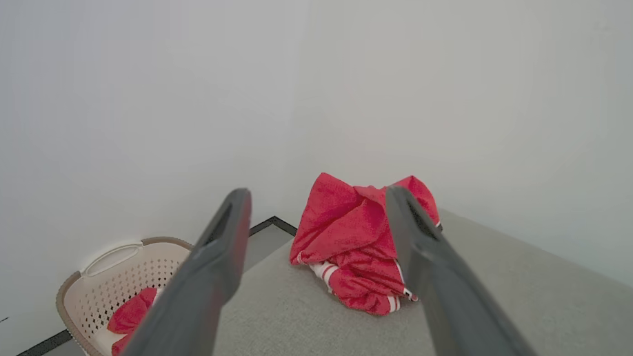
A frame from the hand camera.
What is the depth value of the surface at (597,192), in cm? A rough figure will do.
Its depth is about 56 centimetres.

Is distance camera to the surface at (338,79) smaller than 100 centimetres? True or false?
true

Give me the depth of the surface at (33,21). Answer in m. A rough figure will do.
Somewhere near 0.42 metres.

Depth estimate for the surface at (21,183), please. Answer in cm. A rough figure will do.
Estimated at 49 centimetres.

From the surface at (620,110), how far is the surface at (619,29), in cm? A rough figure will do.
Around 13 centimetres, point to point.

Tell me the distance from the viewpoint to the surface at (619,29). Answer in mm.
Approximately 474 millimetres.

